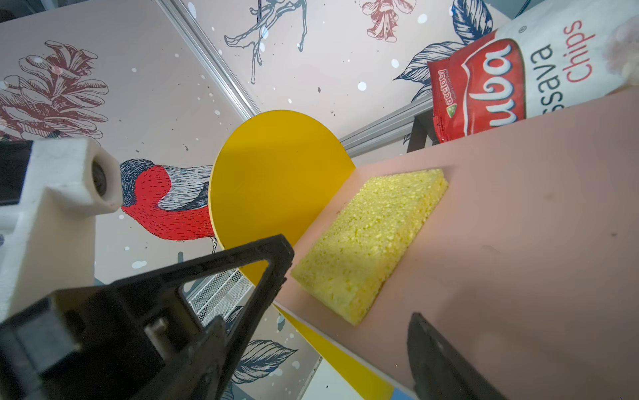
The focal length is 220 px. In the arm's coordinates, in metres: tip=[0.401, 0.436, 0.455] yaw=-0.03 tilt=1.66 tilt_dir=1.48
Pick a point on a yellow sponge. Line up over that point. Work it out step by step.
Yellow sponge: pixel (344, 268)
Spot straight below the gripper: (361, 380)
Error right in the picture ≈ 0.009 m (measured parallel to the ground, though from here the point appears left of the landing spot)
Error up in the picture ≈ 0.054 m
Picture right, in the arm's axes = (cos(yaw), sin(yaw)) = (cos(-0.03), sin(-0.03)) = (1.000, -0.030)
Picture up, in the arm's axes = (-sin(yaw), cos(yaw)) = (0.030, 1.000)
Move = error right · picture right + error up · picture up = 0.009 · (1.000, -0.030) + 0.054 · (0.030, 1.000) = (0.011, 0.054) m
New position = tip + move = (0.401, 0.436) + (0.011, 0.054) = (0.412, 0.490) m
Distance to move = √(0.011² + 0.054²) = 0.055 m
Lined up to begin with (within 0.02 m)? 0.055 ≥ 0.02, so no
